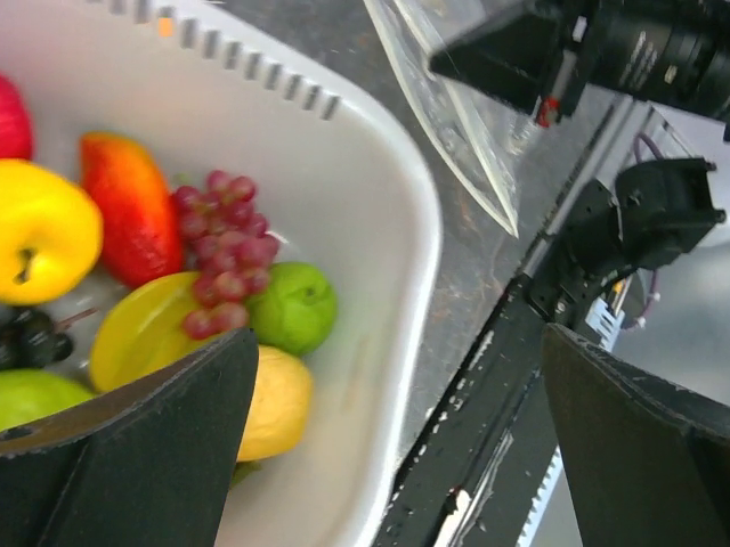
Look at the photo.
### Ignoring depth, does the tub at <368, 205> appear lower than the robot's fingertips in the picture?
No.

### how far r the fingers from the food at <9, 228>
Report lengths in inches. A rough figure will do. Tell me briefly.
I'd put it at 9 inches.

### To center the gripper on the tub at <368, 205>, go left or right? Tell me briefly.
For the tub at <368, 205>, it's left.

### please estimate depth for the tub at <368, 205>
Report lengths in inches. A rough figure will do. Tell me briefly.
About 12 inches.

